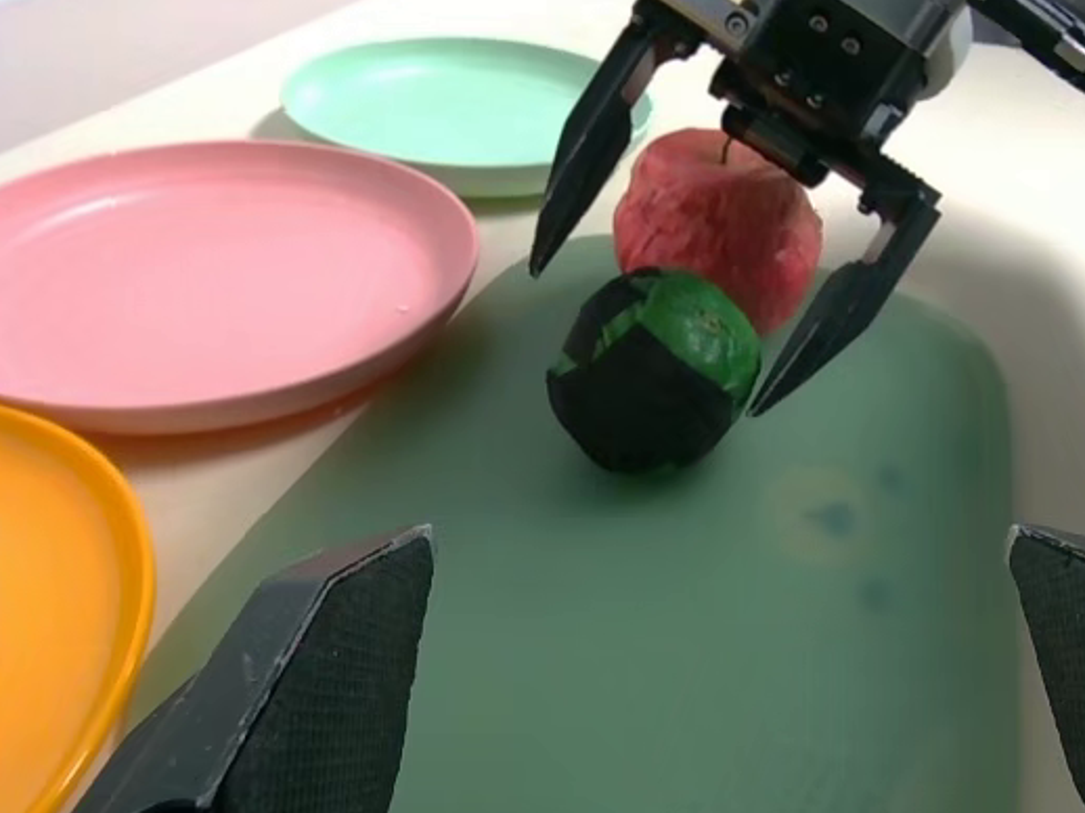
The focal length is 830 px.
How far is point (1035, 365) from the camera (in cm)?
33.3
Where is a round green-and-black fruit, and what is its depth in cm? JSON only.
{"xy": [654, 376], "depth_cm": 22.3}
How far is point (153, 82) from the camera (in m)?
0.476
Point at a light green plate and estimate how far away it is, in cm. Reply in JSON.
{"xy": [472, 112], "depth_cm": 47.0}
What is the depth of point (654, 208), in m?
0.275
